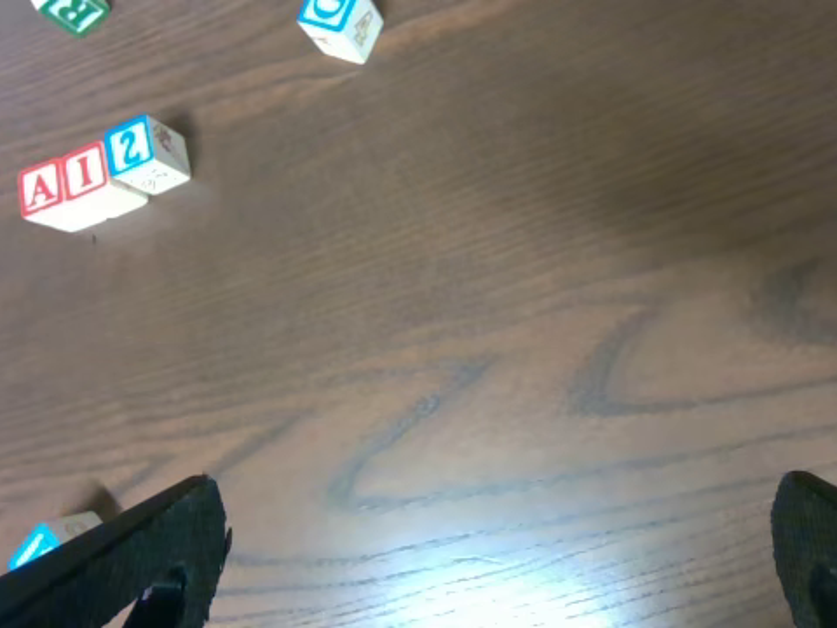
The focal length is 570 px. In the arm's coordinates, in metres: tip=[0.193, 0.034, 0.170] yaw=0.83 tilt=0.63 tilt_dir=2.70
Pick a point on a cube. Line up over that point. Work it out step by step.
Cube: pixel (42, 189)
Going straight down, the gripper lands at: (573, 447)
Gap right in the image ~ -0.293 m
Gap up in the image ~ 0.140 m
Image right, in the arm's axes = (cos(yaw), sin(yaw)) = (cos(0.83), sin(0.83)) = (0.675, 0.738)
Image up, in the arm's axes = (-sin(yaw), cos(yaw)) = (-0.738, 0.675)
Move = gap right * image right + gap up * image up = -0.293 * (0.675, 0.738) + 0.140 * (-0.738, 0.675) = (-0.301, -0.122) m
Target = tip + move = (0.193, 0.034) + (-0.301, -0.122) = (-0.108, -0.088) m
Length of the move = sqrt((-0.301)**2 + (-0.122)**2) = 0.325 m
Lined up before moving (within 0.02 m)? 0.325 >= 0.02, so no
